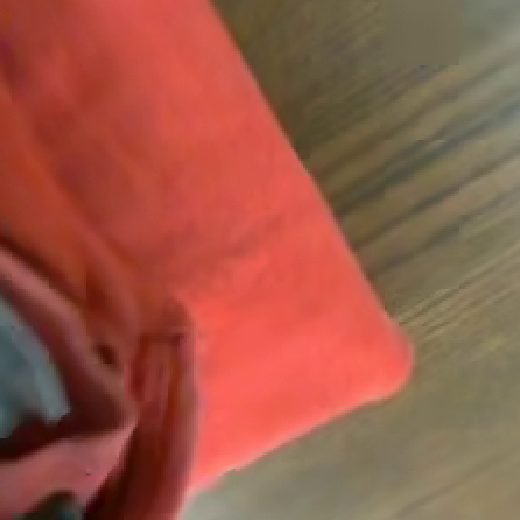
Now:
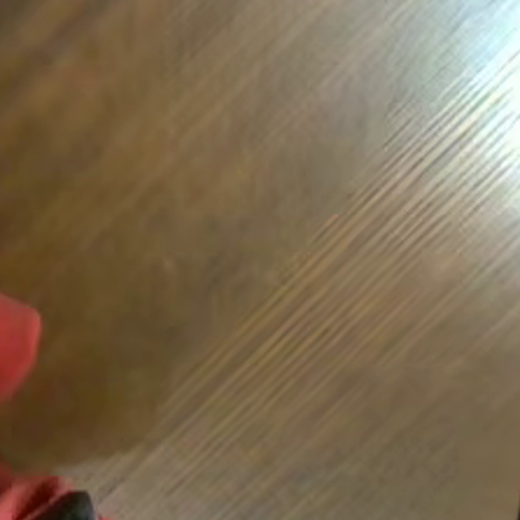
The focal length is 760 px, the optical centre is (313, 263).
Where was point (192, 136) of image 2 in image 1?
out of view
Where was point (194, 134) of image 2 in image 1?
out of view
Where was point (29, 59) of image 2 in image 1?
out of view
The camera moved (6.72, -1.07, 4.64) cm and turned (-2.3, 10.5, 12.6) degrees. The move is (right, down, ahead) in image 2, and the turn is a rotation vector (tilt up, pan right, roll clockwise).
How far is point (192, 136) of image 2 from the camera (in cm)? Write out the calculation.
Match in image 1: out of view, so can't triangulate
Estimated depth ~ 15.4 cm
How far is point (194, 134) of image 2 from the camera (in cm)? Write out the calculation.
Match in image 1: out of view, so can't triangulate
Estimated depth ~ 15.4 cm
